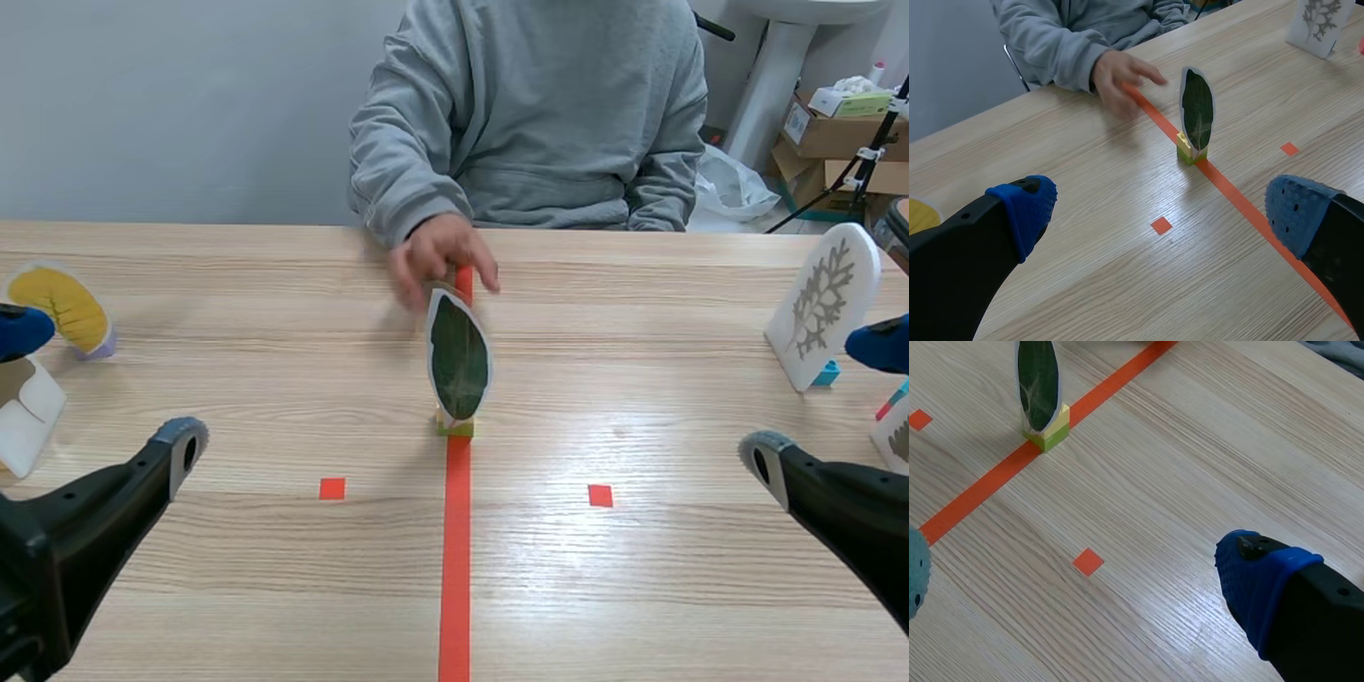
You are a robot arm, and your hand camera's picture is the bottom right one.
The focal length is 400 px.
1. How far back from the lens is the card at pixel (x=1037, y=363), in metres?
0.306
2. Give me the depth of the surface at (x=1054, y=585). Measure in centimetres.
32.0
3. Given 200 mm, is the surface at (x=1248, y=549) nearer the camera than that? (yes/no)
yes
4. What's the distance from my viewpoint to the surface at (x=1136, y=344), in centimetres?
47.3
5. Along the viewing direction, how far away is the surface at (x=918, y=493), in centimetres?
33.9
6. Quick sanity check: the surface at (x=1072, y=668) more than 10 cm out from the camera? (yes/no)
yes
